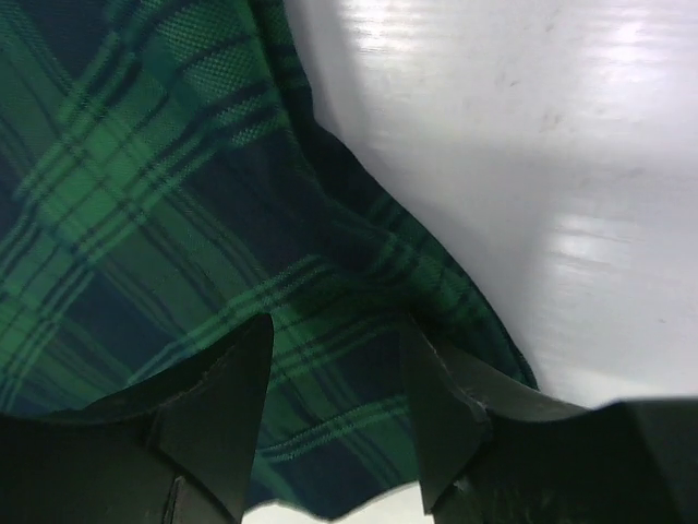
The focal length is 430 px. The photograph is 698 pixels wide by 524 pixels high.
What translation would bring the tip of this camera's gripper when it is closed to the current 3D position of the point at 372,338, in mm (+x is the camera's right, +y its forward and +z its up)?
(13, 12, -8)

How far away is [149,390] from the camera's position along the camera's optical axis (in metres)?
0.082

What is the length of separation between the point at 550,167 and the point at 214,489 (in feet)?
0.370

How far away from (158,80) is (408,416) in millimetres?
151

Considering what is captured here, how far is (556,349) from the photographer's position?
0.142 meters

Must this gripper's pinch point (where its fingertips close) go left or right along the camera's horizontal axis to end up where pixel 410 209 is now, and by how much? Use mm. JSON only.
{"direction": "right", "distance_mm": 24}

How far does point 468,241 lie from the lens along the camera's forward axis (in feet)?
0.444

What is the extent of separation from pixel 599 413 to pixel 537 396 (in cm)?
4.2

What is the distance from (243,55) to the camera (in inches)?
4.96

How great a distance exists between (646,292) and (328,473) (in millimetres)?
147

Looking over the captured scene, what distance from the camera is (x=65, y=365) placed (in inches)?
9.18

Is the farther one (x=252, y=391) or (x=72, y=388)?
(x=72, y=388)

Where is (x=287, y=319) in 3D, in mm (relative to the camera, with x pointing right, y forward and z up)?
(-25, 166, -21)

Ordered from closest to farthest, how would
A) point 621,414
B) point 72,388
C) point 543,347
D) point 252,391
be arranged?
point 621,414 < point 252,391 < point 543,347 < point 72,388

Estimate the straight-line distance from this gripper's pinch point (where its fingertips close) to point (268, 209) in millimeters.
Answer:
45

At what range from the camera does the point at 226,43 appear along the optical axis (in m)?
0.125

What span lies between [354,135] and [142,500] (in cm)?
10.7

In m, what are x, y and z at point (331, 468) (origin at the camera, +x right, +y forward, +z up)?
(-0.009, 0.193, -0.091)

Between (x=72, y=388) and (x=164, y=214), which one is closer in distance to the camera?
(x=164, y=214)

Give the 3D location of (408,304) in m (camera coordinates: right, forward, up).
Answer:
(0.020, 0.151, -0.014)

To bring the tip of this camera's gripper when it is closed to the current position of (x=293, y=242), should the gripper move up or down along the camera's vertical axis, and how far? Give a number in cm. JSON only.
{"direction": "up", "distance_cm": 2.7}

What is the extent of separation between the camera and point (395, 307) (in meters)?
0.154

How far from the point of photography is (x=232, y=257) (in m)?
0.165

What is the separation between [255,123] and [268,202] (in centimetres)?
2.7

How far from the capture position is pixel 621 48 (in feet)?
0.328

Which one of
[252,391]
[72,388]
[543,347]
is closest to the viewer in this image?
[252,391]
